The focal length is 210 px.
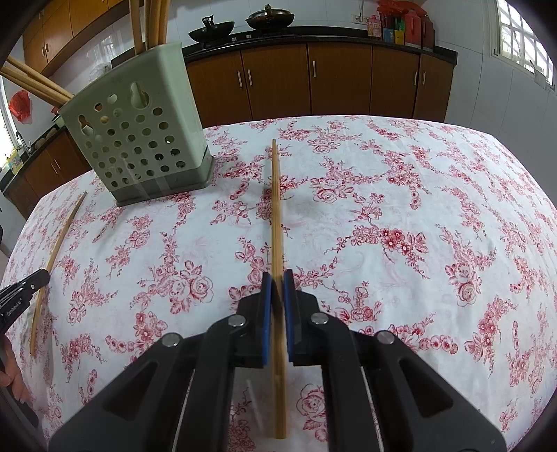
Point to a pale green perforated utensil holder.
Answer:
(139, 138)

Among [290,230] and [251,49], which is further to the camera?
[251,49]

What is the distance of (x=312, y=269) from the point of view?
13.5cm

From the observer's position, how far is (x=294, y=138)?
25.0cm

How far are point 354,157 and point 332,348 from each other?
20.2cm

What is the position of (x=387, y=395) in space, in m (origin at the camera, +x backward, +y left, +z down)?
(-0.044, -0.034, 0.052)

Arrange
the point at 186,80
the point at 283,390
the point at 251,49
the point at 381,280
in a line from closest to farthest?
the point at 283,390 < the point at 381,280 < the point at 186,80 < the point at 251,49

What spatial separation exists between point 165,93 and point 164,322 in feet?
0.55

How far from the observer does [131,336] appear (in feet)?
0.36

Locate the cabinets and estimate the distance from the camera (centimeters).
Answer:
(341, 80), 105.6 centimeters

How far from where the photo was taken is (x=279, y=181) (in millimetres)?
193

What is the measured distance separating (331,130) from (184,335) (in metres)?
0.28

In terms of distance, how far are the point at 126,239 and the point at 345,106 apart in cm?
143.9

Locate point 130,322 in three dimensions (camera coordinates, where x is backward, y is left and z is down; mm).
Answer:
(-116, 107, 69)

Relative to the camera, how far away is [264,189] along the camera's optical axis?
19.1cm

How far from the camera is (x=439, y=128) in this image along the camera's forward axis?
274 millimetres

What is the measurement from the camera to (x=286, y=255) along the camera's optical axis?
0.14 meters

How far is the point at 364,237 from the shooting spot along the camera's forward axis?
14.7cm

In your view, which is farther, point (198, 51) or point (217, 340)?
point (198, 51)
